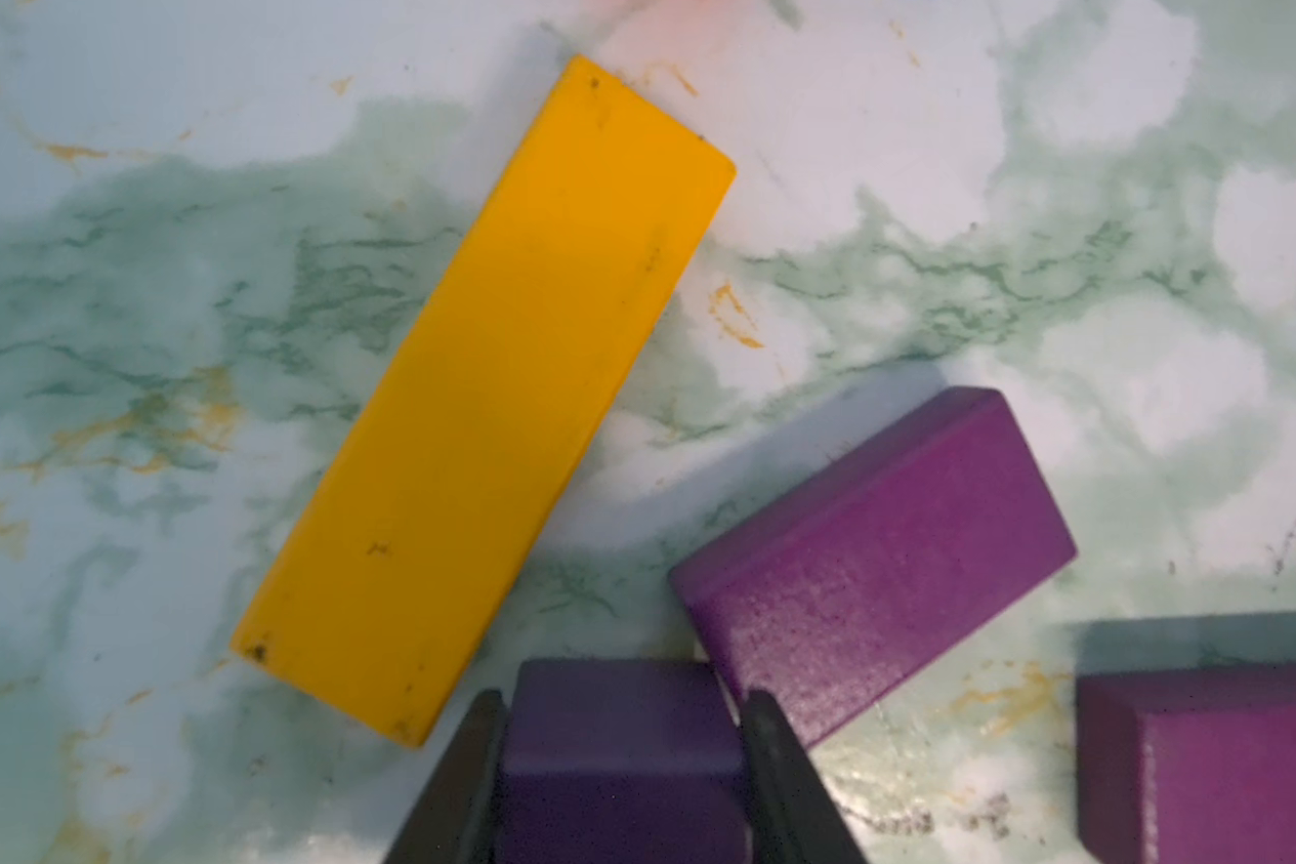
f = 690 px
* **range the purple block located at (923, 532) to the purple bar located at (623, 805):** 6.1 cm
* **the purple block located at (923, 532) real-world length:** 6.0 cm
